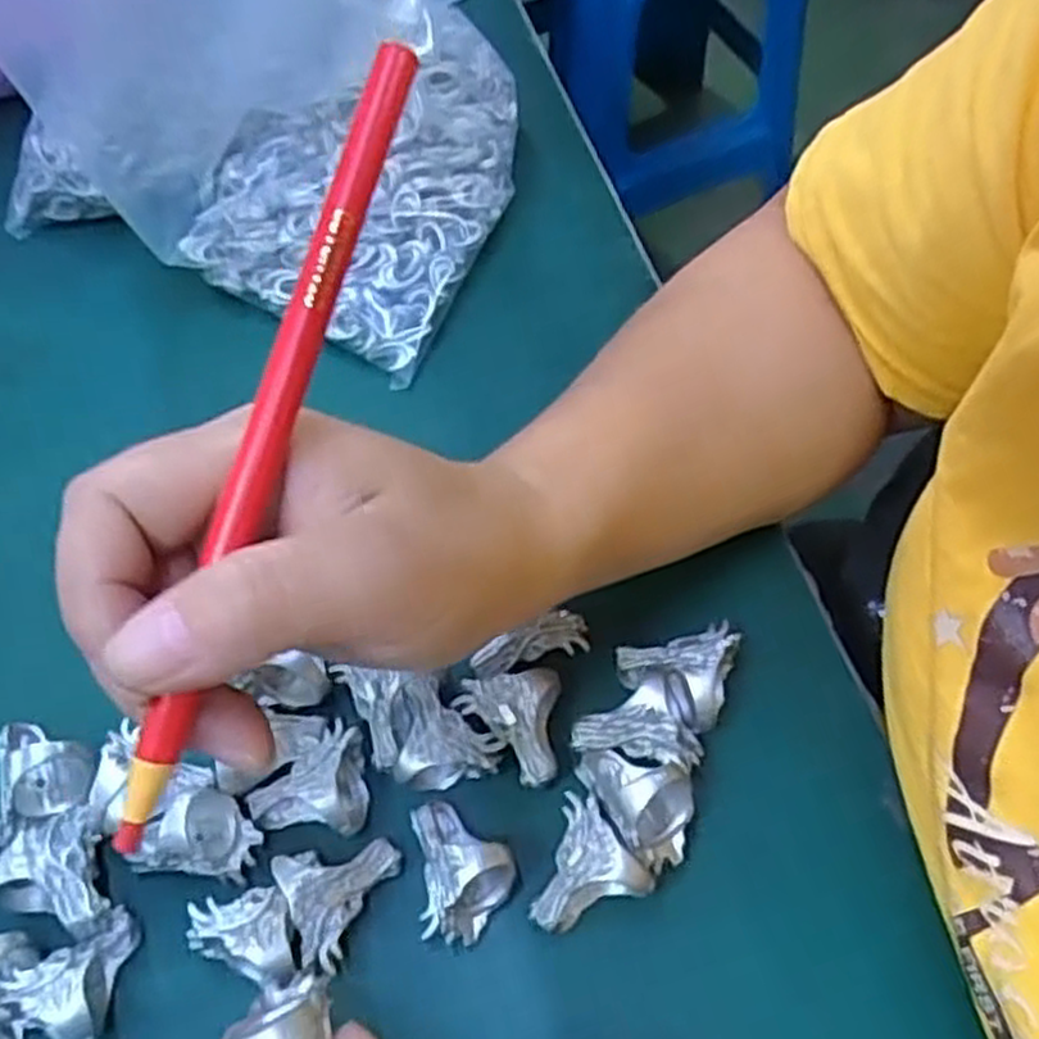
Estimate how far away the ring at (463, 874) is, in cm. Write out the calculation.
Edges: (448, 803), (448, 945)
Physical span parallel to the image plane ≈ 4.2 cm
Apparent span = 945 - 803 = 142 px
Focal length ≈ 950 px
Depth = focal length · physical span / apparent span = 950 · 4.2 / 142 = 28.1 cm
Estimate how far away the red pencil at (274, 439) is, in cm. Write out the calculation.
Edges: (406, 45), (123, 853)
Physical span parallel to the image plane ≈ 17.4 cm
Apparent span = √((406 - 123)² + (853 - 45)²) = 856 px
Depth = focal length · physical span / apparent span = 950 · 17.4 / 856 = 19.3 cm
